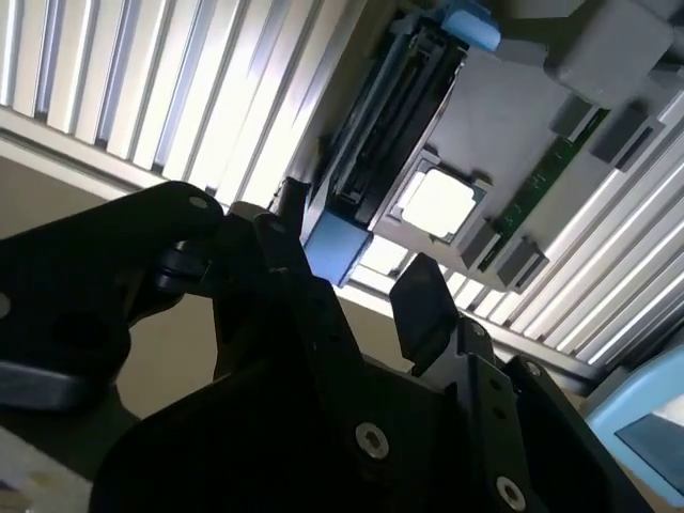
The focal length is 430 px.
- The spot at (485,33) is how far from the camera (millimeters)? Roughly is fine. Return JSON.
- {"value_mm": 113}
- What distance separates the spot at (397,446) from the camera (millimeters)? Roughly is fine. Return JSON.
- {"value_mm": 67}
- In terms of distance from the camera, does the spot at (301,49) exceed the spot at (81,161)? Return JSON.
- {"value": false}
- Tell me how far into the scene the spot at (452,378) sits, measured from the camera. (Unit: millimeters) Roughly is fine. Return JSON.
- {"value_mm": 100}
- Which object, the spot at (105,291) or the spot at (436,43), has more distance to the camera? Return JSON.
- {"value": "spot at (436,43)"}
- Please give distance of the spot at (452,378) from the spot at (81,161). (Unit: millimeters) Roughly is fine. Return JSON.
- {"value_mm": 319}
